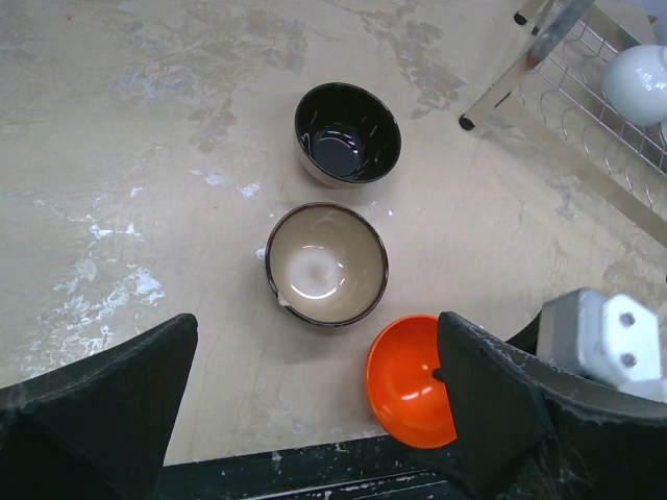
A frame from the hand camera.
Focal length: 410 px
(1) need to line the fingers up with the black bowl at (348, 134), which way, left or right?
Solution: Right.
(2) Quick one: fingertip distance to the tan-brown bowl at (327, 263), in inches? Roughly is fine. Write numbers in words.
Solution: Ten inches.
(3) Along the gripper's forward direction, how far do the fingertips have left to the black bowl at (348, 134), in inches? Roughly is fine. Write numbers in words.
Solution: Thirteen inches.
